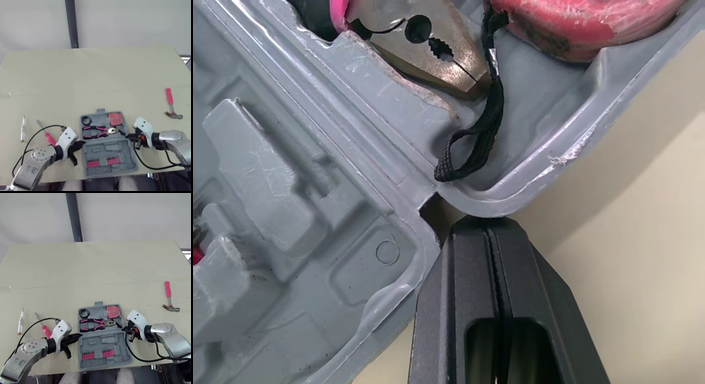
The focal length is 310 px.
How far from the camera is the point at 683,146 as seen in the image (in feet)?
0.32

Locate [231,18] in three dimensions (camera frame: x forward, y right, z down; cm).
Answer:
(11.5, -8.1, -6.5)

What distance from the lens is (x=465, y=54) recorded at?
0.09 metres

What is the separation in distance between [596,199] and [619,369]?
5.0 cm

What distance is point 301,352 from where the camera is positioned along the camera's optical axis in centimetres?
10.7

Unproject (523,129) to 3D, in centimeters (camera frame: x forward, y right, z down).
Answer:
(9.7, 2.3, -2.0)

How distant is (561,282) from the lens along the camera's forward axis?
6.8 cm

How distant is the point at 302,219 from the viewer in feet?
0.33

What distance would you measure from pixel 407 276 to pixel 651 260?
7.3cm

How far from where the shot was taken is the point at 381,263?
3.94 inches

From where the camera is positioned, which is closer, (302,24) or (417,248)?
(417,248)

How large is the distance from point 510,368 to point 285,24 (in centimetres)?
12.6

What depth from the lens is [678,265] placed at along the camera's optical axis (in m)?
0.09

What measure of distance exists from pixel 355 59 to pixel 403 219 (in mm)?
53

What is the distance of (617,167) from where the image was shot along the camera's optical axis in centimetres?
10.1

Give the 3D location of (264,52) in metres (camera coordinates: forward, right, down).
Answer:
(0.108, -0.065, -0.049)

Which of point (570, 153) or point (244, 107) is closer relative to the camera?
point (570, 153)

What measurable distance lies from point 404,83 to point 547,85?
1.73 inches

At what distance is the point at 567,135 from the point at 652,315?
0.06 m

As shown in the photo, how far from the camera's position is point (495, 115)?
9.2 centimetres
